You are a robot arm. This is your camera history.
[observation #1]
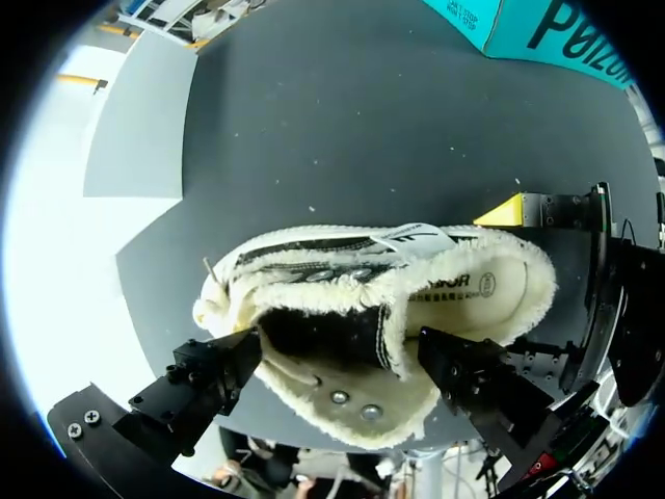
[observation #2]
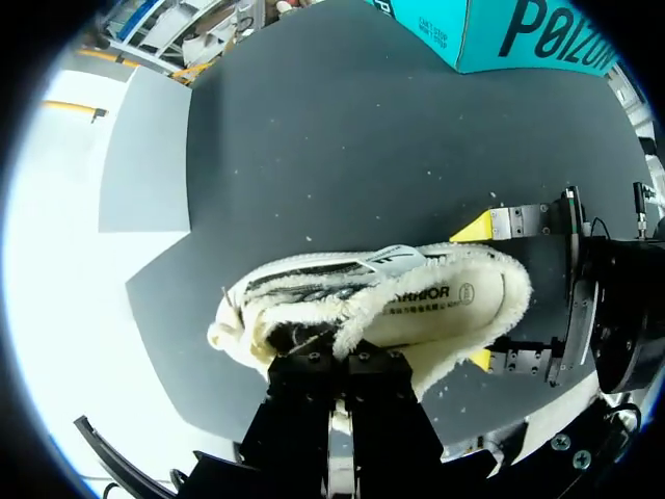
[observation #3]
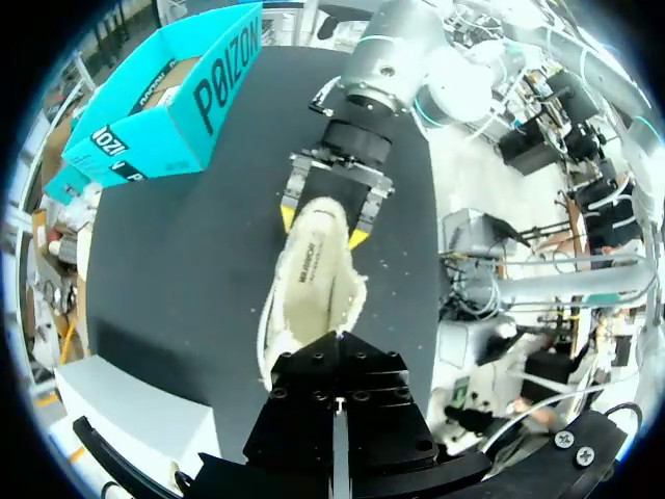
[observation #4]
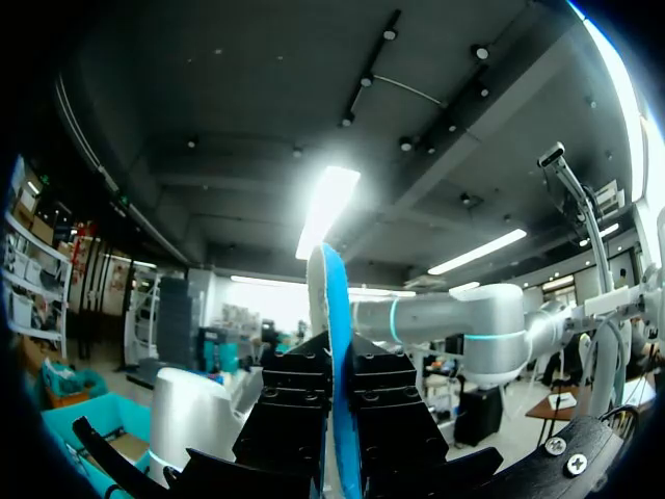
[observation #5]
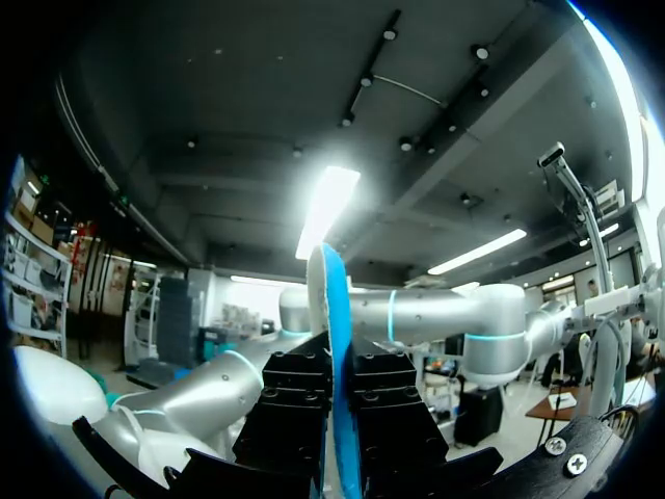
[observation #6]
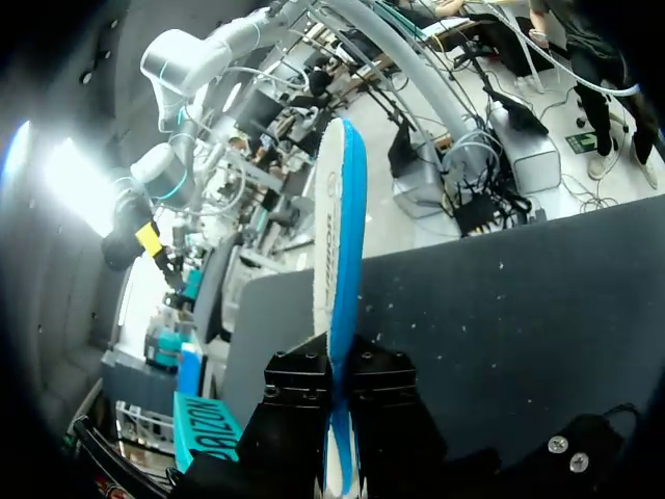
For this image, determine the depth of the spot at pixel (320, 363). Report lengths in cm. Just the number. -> 7.3
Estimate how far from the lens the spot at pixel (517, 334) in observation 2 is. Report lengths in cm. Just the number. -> 14.8
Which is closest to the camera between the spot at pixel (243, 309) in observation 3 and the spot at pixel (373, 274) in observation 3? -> spot at pixel (243, 309) in observation 3
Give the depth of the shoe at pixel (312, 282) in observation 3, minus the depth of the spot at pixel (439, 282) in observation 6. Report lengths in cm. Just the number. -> 8.1
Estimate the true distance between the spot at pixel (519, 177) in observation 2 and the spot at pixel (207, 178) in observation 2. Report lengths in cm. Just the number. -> 33.7
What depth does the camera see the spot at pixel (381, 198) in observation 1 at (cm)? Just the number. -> 15.7
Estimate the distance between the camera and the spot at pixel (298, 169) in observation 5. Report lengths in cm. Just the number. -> 278.9
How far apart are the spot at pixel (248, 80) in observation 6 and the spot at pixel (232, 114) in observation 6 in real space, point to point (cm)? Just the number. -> 116.3
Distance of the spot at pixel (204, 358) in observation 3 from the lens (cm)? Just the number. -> 24.8
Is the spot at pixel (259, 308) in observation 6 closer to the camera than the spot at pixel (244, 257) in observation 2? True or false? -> False.
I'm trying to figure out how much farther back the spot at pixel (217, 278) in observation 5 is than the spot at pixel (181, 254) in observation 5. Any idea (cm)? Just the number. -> 120.2
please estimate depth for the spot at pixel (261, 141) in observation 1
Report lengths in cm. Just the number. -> 17.9
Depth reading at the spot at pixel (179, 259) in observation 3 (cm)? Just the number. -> 25.9
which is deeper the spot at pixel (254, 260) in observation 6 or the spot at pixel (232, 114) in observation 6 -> spot at pixel (232, 114) in observation 6
